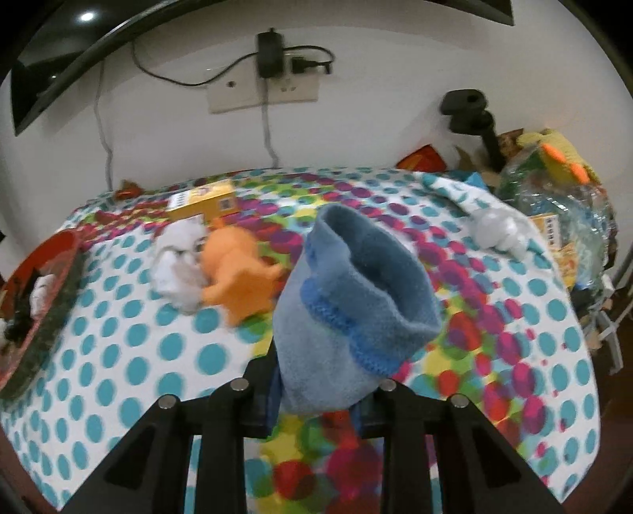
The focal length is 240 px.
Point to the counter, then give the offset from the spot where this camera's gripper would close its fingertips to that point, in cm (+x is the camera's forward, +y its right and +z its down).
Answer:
(119,336), offset (3.1, -17.2, 2.0)

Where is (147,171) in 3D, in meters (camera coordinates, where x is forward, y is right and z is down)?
(0.369, -0.325, -0.201)

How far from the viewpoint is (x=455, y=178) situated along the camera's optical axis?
330 millimetres

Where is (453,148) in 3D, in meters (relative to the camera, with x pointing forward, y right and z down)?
(0.339, 0.254, -0.222)

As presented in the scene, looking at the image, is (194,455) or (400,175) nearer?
(194,455)

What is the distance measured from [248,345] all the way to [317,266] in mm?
117

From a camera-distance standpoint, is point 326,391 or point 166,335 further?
point 166,335

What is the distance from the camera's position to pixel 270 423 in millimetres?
69

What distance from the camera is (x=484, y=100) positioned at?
20.4 centimetres

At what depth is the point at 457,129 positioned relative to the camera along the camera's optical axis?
27.7 centimetres

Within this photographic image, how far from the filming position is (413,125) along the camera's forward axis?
320mm

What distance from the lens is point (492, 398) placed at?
0.11 metres

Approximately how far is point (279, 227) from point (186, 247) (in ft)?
0.36

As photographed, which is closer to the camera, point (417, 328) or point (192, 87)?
point (417, 328)

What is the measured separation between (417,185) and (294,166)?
20.3 cm

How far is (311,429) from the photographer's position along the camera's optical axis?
117mm

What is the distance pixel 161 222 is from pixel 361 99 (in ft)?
1.14

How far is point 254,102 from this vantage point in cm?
29.7
